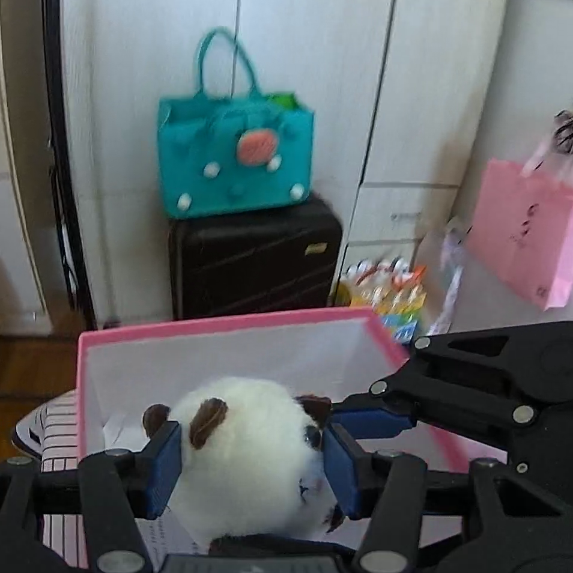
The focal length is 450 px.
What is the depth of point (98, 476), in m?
0.09
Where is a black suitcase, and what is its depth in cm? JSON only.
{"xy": [254, 260], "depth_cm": 88.1}
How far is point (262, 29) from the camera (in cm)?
76.5
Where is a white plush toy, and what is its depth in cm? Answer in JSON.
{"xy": [251, 474], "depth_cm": 14.0}
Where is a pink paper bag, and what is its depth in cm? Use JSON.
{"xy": [528, 230], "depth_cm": 83.8}
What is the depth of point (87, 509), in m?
0.08
